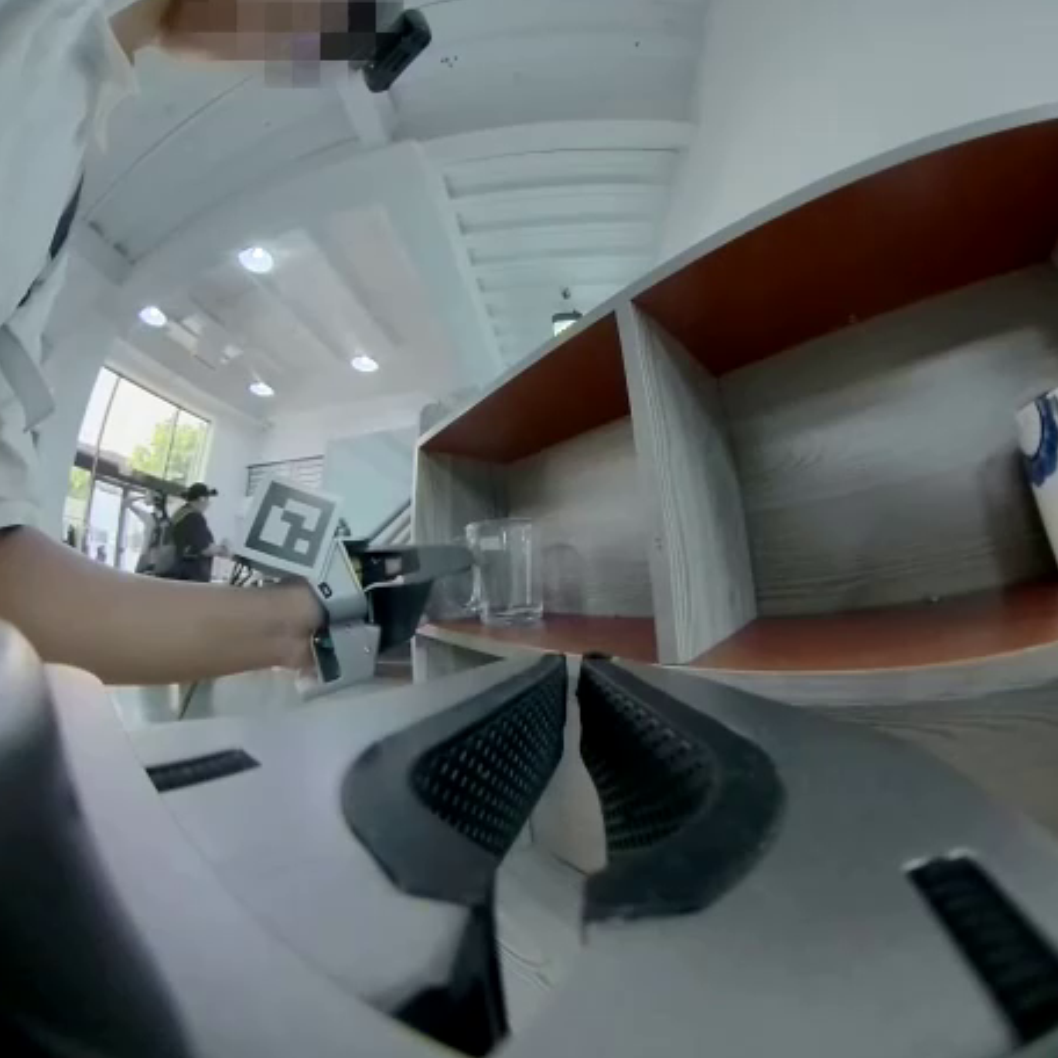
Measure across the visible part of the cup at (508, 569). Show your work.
Physical size ≈ 6.2 cm
Endpoints: (476, 572), (539, 568)
Size in pixels = sqrt((539 - 476)^2 + (572 - 568)^2) = 63 px
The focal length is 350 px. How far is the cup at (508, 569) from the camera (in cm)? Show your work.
Distance from the camera = focal length * physical size / size in pixels = 350 * 6.2 / 63 = 34.4 cm
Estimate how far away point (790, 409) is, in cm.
24.9
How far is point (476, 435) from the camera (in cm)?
37.8
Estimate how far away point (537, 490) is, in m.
0.44
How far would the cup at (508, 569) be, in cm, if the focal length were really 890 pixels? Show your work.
Distance from the camera = focal length * physical size / size in pixels = 890 * 6.2 / 63 = 87.6 cm
